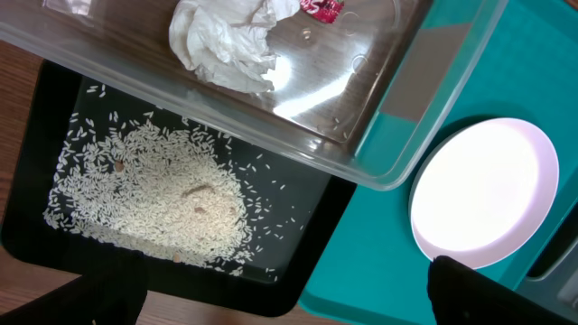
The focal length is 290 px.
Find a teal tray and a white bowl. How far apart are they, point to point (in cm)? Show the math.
Teal tray: at (366, 285), depth ~ 36.6 cm
White bowl: at (484, 189), depth ~ 34.9 cm
Offset in the image plane ~ 18.4 cm
Depth offset = 36.6 - 34.9 = 1.7 cm
Distance = sqrt(offset in the image plane**2 + depth offset**2) = sqrt(18.4**2 + 1.7**2) = 18.5 cm
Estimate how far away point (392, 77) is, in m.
0.290
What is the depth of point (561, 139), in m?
0.354
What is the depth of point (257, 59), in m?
0.229
